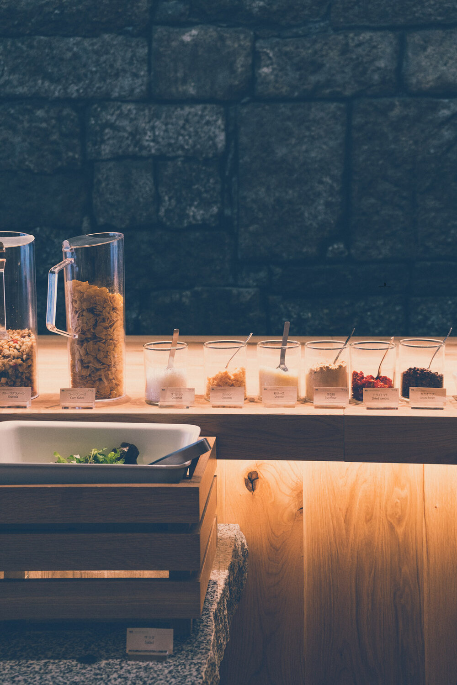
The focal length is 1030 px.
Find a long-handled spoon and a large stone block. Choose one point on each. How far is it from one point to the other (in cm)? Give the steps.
Long-handled spoon: at (284, 347), depth ≈ 156.6 cm
Large stone block: at (289, 178), depth ≈ 260.1 cm
Gap in the image plane ≈ 42.9 cm
Depth gap = 260.1 - 156.6 = 103.5 cm
Distance = √(gap in the image plane² + depth gap²) = √(42.9² + 103.5²) = 112.0 cm
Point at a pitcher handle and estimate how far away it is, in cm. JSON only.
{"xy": [54, 298], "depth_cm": 161.1}
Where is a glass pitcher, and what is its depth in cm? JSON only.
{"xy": [92, 311], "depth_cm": 157.5}
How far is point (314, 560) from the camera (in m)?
1.735
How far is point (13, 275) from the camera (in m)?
1.636
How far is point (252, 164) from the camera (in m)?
2.596
